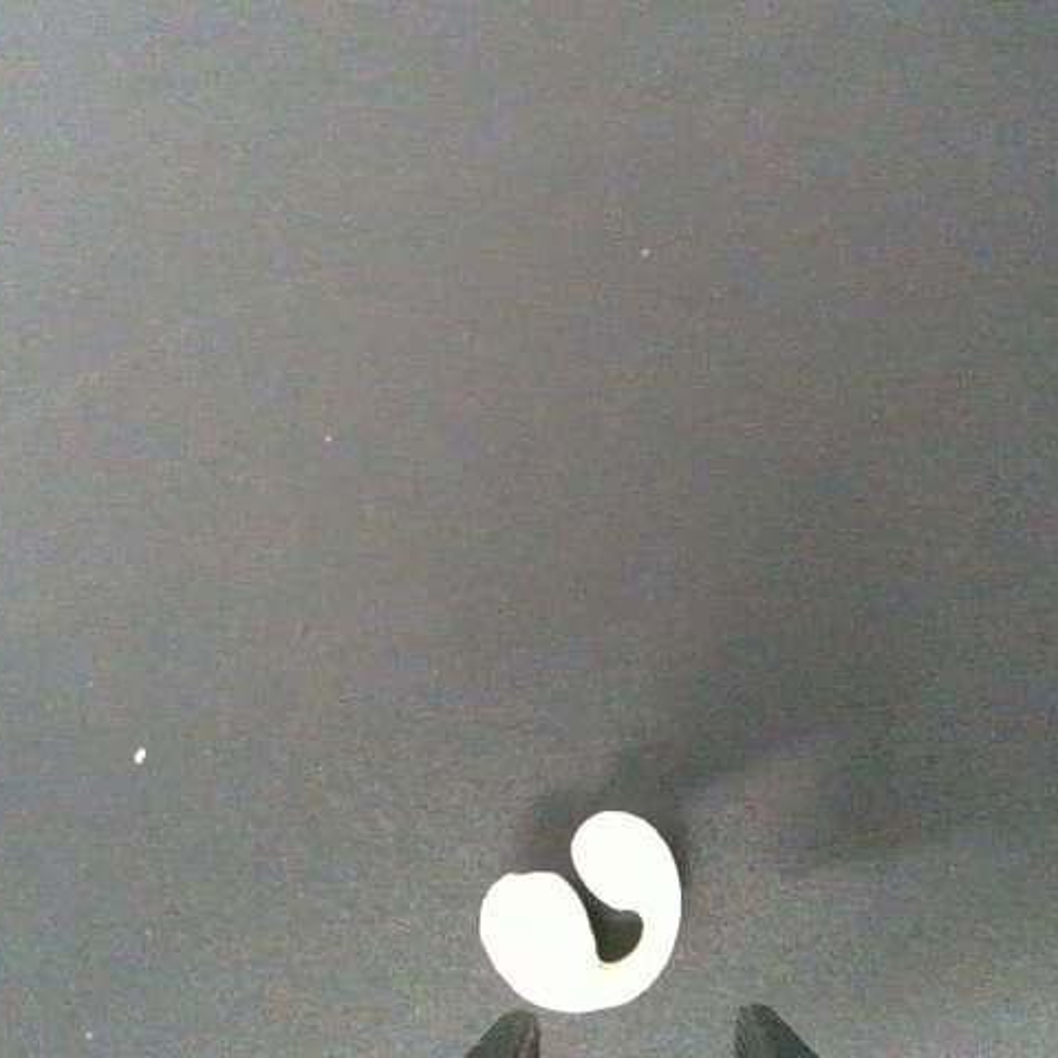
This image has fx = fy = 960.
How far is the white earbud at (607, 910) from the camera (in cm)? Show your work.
Physical size ~ 2.8 cm
Edges: (506, 979), (676, 865)
Size in the image = sqrt((676 - 506)**2 + (979 - 865)**2) = 205 px
Depth = focal length * physical size / size in the image = 960 * 2.8 / 205 = 13.1 cm
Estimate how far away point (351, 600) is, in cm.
16.6
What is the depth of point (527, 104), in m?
0.177
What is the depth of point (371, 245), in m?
0.181
